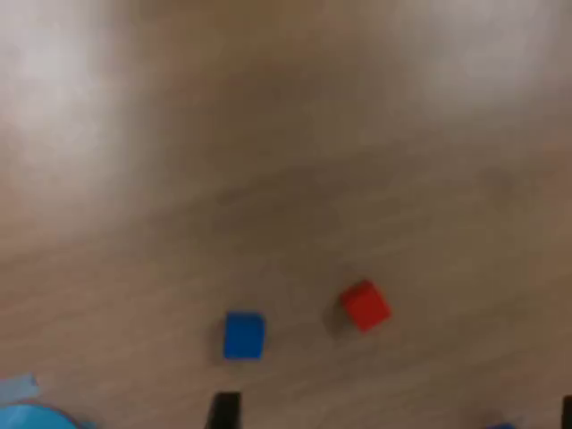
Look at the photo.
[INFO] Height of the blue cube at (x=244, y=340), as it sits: 3 cm.
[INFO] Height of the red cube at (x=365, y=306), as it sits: 3 cm.
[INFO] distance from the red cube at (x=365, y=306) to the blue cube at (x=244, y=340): 9 cm.
